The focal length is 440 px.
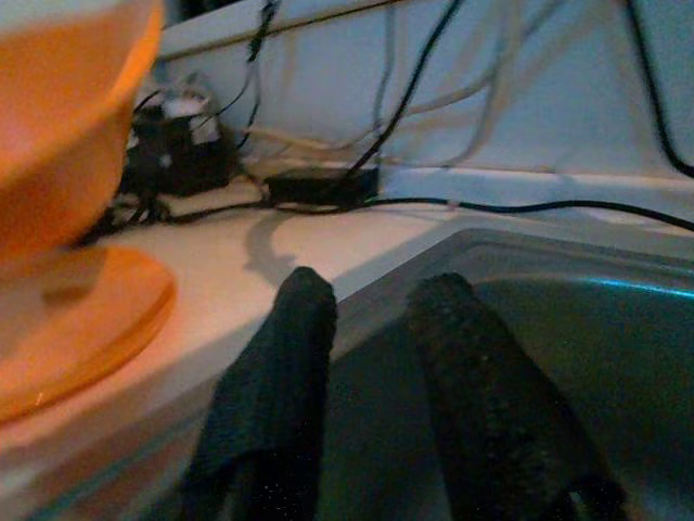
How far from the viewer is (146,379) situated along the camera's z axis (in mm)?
229

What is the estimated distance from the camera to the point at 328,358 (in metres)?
0.079

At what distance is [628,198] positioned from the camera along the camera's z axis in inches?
13.37

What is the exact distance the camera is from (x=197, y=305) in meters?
0.303

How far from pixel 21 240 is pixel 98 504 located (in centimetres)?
10.2

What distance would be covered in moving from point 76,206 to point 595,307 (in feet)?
0.984

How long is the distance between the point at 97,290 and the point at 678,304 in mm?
377

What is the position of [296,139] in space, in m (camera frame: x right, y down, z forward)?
(-0.064, -0.152, 0.559)

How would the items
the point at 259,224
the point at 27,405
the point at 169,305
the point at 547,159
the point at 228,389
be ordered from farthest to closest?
the point at 259,224 → the point at 547,159 → the point at 169,305 → the point at 27,405 → the point at 228,389

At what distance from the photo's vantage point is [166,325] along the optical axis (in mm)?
281

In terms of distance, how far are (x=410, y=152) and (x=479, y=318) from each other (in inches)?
16.22

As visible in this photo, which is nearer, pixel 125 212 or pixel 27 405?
pixel 27 405

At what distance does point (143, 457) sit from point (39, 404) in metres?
0.074

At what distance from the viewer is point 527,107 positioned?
37.0cm

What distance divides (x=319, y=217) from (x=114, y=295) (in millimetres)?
220

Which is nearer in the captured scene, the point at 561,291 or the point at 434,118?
the point at 561,291

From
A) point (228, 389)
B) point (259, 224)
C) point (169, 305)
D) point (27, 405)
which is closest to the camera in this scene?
point (228, 389)

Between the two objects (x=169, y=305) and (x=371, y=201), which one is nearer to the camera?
(x=169, y=305)

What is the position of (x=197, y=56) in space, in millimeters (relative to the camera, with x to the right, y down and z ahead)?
(-229, -309, 669)

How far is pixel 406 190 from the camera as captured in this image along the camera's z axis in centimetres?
47.5

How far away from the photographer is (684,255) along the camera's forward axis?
0.291 metres

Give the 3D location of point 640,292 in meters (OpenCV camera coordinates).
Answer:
(0.183, 0.021, 0.272)

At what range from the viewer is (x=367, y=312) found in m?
0.272
